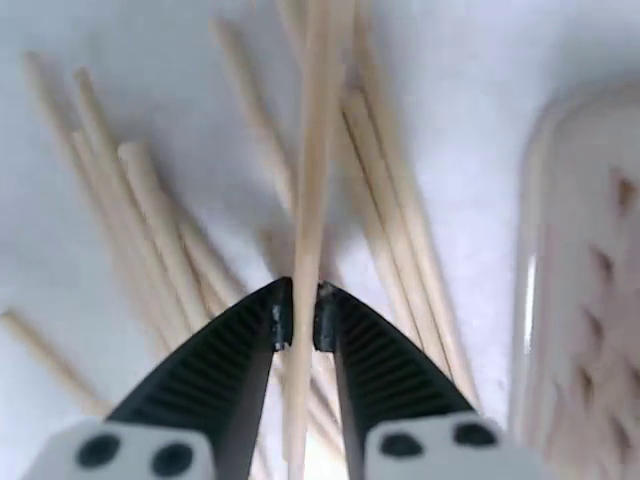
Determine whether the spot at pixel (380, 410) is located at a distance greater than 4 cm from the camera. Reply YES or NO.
YES
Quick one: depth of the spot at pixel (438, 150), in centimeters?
About 12.3 cm.
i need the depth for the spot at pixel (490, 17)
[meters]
Roughly 0.108 m.
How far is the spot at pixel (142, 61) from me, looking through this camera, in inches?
4.5 in, roughly.
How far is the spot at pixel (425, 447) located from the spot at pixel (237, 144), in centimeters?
The distance is about 8.6 cm.
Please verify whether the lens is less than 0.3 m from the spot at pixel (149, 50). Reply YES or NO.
YES
